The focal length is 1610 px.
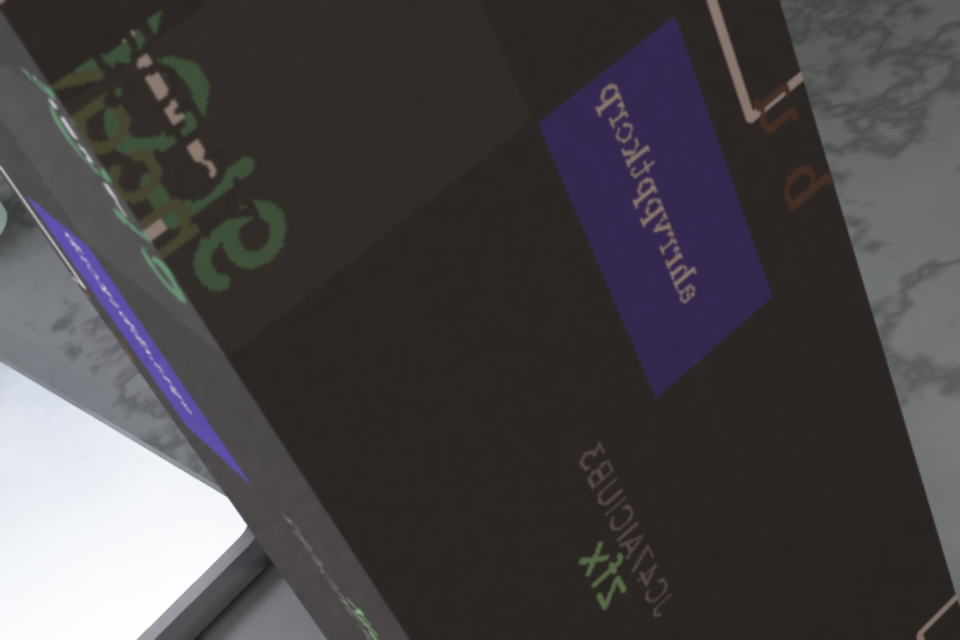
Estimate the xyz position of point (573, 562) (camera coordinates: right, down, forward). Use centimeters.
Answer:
(1.1, 3.0, 19.7)

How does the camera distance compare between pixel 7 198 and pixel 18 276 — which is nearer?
pixel 18 276

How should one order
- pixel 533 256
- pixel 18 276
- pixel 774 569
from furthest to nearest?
pixel 18 276 → pixel 774 569 → pixel 533 256

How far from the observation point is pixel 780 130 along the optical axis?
19.1cm

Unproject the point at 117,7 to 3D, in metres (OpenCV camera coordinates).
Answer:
(-0.031, -0.027, 0.139)

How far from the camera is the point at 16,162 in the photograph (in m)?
0.19

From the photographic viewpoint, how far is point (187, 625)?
0.35 meters

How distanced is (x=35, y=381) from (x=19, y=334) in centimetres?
4.9

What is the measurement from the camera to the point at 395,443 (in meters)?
0.17

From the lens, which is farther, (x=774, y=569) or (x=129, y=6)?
(x=774, y=569)

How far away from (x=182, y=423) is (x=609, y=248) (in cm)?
7.7

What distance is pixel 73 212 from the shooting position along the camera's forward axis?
17.7 cm

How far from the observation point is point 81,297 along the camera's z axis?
1.593 feet

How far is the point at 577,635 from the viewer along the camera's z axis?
20.2 centimetres

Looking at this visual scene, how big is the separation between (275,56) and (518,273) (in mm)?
40

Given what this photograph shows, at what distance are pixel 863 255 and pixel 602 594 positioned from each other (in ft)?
0.62

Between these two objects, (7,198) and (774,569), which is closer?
(774,569)

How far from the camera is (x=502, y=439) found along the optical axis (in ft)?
0.60

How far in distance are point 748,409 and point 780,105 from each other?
0.04m

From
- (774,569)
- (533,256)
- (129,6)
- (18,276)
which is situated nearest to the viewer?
(129,6)

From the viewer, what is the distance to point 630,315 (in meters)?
0.19

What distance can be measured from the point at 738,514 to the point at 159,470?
0.686 feet

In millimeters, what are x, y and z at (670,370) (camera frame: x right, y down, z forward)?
(23, 6, 195)
